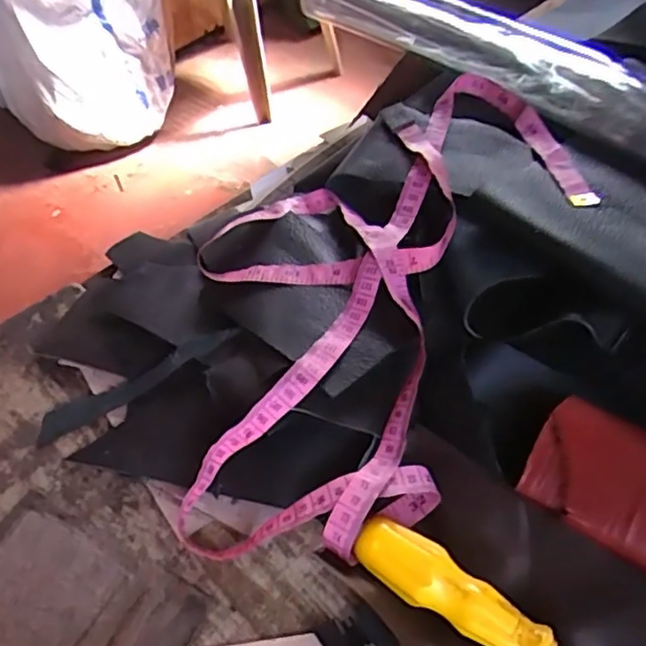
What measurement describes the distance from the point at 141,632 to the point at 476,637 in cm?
15.6

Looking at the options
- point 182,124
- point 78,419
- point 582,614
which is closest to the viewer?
point 582,614

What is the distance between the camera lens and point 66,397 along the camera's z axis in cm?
39.9

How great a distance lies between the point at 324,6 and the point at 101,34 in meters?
1.740

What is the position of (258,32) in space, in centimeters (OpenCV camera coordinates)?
(-21.3, -96.6, 213.4)

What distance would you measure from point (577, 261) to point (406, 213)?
10.8cm

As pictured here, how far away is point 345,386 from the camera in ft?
1.129

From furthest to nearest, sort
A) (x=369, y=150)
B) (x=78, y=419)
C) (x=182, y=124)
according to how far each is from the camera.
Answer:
(x=182, y=124) > (x=369, y=150) > (x=78, y=419)

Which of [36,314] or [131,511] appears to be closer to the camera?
[131,511]

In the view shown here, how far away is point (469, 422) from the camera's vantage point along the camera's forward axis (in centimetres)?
34.3

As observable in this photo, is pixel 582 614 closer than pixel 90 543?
Yes

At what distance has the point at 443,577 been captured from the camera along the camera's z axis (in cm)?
29.8

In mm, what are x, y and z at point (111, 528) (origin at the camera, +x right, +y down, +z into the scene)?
(-112, 109, 341)

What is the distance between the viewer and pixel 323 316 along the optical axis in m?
0.376

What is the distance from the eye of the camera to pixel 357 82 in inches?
97.44

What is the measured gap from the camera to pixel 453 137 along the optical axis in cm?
43.9

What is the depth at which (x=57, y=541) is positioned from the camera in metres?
0.336

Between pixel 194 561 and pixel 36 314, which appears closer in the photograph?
pixel 194 561

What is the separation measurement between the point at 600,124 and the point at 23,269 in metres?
1.785

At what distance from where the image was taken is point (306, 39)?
2.649 metres

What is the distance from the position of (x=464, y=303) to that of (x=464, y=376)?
4.1 centimetres

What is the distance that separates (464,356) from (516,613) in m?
0.133

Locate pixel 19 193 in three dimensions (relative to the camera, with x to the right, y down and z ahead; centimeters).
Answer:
(-97.8, -41.8, 207.2)
